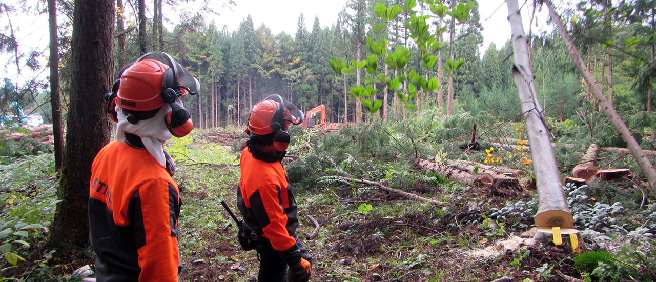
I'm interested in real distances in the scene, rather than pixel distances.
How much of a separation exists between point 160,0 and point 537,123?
11.8m

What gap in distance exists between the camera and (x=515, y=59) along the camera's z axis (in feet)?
10.2

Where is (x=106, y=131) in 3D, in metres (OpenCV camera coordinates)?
(-2.37, -0.11, 3.50)

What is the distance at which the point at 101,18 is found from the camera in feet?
11.4

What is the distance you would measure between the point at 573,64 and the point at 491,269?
5.68 m

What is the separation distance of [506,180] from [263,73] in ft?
133

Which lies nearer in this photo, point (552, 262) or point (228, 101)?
point (552, 262)

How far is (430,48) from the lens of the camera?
2.06m

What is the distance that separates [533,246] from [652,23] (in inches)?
159

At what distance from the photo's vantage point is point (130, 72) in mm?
1679

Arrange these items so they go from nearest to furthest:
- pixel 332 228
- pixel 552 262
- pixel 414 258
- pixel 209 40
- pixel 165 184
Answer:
1. pixel 165 184
2. pixel 552 262
3. pixel 414 258
4. pixel 332 228
5. pixel 209 40

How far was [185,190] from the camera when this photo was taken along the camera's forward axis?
7098mm

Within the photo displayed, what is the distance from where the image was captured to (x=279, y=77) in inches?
1786

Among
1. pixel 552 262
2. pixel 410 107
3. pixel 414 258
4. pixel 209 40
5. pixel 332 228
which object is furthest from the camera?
pixel 209 40

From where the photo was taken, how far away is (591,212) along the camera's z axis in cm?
389

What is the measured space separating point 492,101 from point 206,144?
2736 centimetres

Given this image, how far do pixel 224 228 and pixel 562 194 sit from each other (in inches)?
181

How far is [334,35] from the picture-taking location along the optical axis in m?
30.2

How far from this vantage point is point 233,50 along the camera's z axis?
41.5m

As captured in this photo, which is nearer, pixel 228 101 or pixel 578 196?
pixel 578 196

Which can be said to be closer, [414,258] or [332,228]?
[414,258]

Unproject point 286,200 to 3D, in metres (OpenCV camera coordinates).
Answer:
(-0.33, 0.47, 2.58)

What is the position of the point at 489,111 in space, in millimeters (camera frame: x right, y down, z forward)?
(6729, -1248, 13602)
